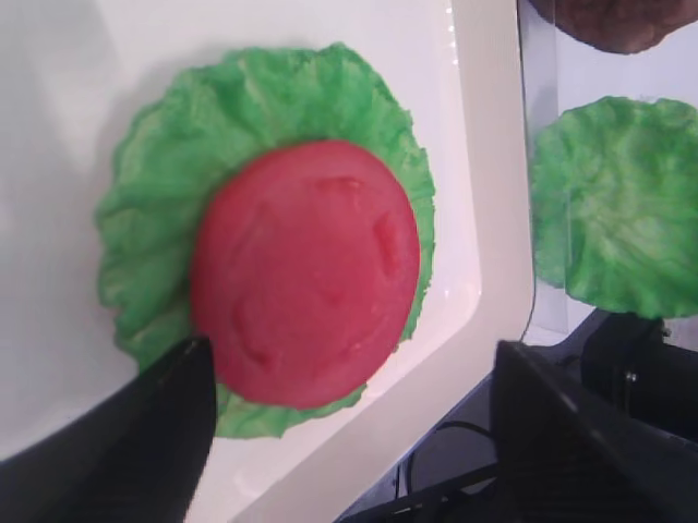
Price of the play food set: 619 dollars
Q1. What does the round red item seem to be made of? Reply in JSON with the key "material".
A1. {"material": "plastic"}

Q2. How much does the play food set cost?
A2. The play food set costs 619 dollars.

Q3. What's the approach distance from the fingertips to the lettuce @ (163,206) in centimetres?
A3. 2.0

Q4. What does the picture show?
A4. It shows a robot gripper above a white tray holding a red toy tomato slice on a green toy lettuce leaf.

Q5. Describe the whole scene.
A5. A toy tomato slice rests on a green toy lettuce leaf in a white tray, with two dark gripper fingers at the bottom of the view. To the right, outside the tray, are another lettuce leaf and part of a brown item. Some black equipment and cables show in the lower right.

